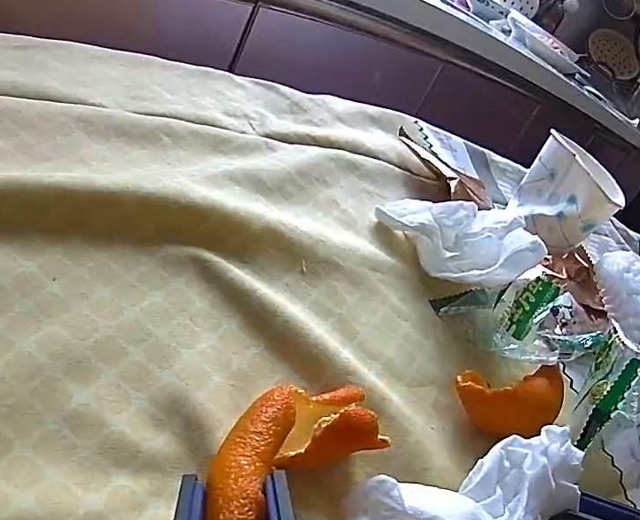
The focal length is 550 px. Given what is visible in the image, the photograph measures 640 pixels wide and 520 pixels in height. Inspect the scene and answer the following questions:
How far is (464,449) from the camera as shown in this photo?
7.43 inches

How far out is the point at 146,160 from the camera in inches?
9.14

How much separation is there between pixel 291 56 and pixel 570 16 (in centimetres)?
147.3

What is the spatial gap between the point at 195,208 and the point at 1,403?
0.108 m

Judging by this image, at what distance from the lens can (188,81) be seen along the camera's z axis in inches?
12.60

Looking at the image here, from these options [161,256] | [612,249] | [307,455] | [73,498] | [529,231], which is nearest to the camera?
[73,498]

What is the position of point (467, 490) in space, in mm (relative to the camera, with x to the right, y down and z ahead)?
(48, 69, 155)

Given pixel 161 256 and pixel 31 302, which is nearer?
pixel 31 302

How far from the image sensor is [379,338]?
213mm

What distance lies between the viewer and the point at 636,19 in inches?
64.49

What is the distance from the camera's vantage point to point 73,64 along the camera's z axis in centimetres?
27.6

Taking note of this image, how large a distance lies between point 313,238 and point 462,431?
0.099 m

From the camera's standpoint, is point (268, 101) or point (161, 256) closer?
point (161, 256)

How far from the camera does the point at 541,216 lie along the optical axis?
1.151ft

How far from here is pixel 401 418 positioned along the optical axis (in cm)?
18.3

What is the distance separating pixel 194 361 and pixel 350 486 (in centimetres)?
6.1

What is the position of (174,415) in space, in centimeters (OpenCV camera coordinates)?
(-4.0, 4.3, 14.2)

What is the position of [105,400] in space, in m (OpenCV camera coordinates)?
(-0.057, 0.037, 0.135)

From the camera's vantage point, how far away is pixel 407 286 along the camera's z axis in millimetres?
254

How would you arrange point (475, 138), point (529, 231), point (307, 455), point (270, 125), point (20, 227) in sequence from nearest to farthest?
point (307, 455), point (20, 227), point (270, 125), point (529, 231), point (475, 138)

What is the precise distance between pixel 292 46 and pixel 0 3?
0.333m

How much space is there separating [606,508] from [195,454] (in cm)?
14.5

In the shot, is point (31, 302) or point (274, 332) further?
point (274, 332)
